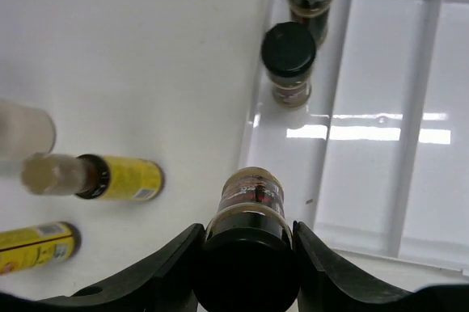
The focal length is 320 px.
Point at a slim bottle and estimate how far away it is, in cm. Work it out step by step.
Location: (90, 177)
Opposite edges: (91, 198), (92, 154)
Size in the image = √((92 − 91)² + (198 − 154)²) = 44 px
Actual size ≈ 3.4 cm
Depth = focal length × actual size / size in the image = 320 × 3.4 / 44 = 24.7 cm
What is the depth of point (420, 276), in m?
0.320
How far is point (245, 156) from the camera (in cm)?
33.7
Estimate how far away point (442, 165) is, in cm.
31.1
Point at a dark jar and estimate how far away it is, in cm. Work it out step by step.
Location: (288, 50)
Opposite edges: (264, 65), (312, 65)
Size in the image = 312 − 264 = 48 px
Actual size ≈ 3.4 cm
Depth = focal length × actual size / size in the image = 320 × 3.4 / 48 = 22.7 cm
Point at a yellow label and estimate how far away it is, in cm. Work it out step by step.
Location: (135, 178)
Opposite edges: (130, 199), (132, 159)
Size in the image = √((132 − 130)² + (199 − 159)²) = 40 px
Actual size ≈ 3.7 cm
Depth = focal length × actual size / size in the image = 320 × 3.7 / 40 = 29.6 cm
